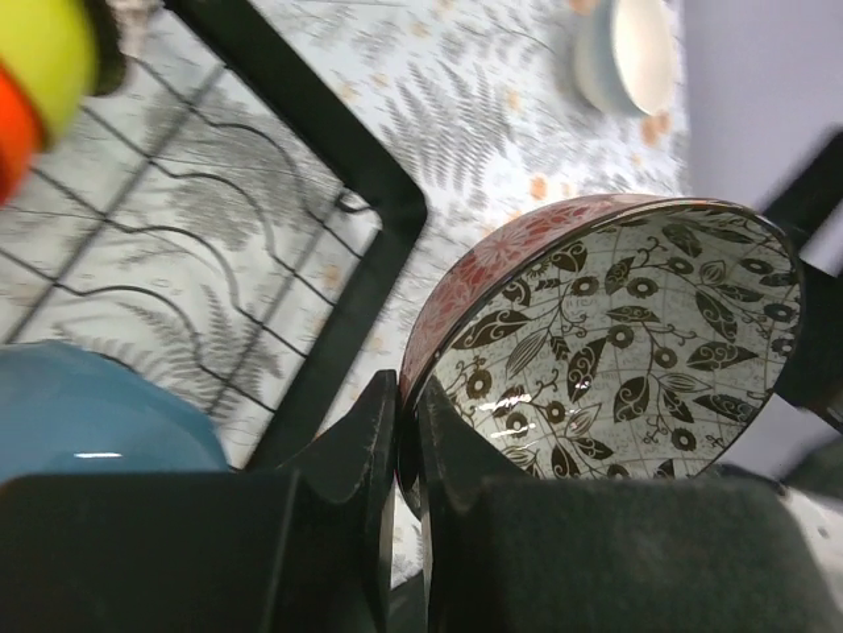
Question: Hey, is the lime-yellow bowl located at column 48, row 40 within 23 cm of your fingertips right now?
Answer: yes

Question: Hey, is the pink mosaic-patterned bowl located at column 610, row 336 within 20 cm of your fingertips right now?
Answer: yes

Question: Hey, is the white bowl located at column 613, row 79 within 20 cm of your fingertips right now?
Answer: no

